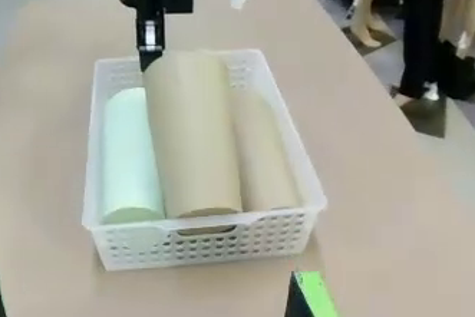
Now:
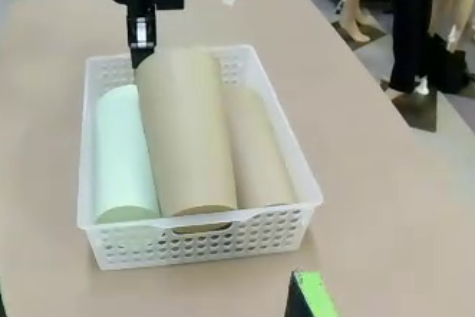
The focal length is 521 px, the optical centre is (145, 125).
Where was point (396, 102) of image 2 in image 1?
[405, 108]
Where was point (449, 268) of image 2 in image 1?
[453, 275]
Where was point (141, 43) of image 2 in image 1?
[149, 46]
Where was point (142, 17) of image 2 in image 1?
[151, 21]
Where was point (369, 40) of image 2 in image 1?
[380, 46]
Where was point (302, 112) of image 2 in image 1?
[309, 117]
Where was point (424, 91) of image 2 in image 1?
[433, 96]
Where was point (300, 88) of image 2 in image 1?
[308, 92]
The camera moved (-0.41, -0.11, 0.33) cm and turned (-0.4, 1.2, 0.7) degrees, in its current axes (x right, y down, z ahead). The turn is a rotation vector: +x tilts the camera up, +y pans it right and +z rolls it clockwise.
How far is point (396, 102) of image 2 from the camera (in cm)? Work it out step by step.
In image 1: (405, 108)
Lens distortion: too large to triangulate
Depth by eye ≈ 203.0 cm
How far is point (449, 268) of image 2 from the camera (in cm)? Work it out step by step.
In image 1: (453, 275)
Lens distortion: too large to triangulate
Depth by eye ≈ 43.4 cm
